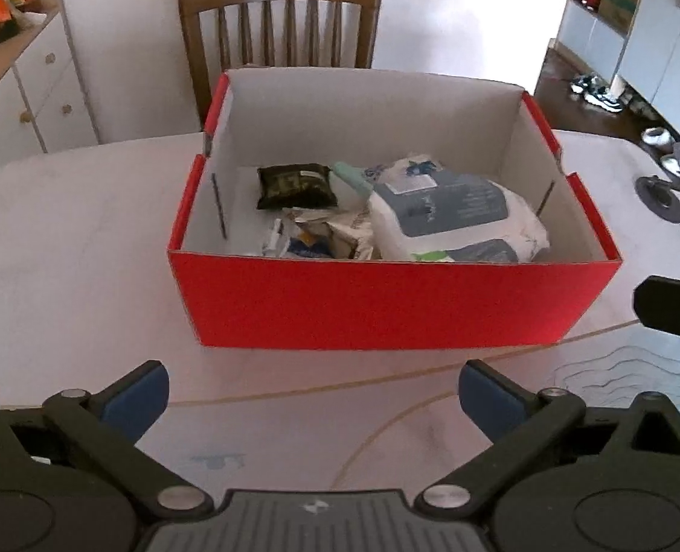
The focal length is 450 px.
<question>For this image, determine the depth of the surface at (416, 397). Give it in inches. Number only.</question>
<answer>12.0</answer>
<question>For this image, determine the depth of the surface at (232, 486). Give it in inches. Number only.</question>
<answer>10.1</answer>
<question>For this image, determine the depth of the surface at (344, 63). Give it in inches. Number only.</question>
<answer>40.1</answer>
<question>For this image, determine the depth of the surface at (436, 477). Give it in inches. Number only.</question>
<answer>10.6</answer>
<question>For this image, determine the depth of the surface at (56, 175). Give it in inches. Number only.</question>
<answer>16.4</answer>
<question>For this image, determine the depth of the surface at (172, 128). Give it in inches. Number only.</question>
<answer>44.2</answer>
